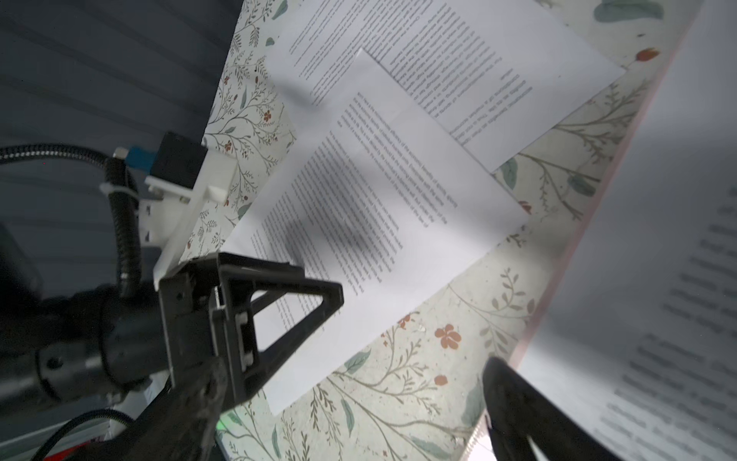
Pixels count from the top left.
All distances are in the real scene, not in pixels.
The distance separating point 439,18 and point 486,145 is roughly 113 millimetres.
From the viewpoint of this photo, point 554,237 is 155 millimetres away.
The camera depth at point 449,377 is 180 millimetres.
When point 486,145 and point 599,316 are compared by camera distance, the farther is point 486,145.
The estimated distance from point 443,317 to point 403,255 is 51 millimetres.
Point 443,317 lies at roughly 186 millimetres from the camera.
The real-world distance between point 449,377 and point 599,316 is approximately 100 millimetres.
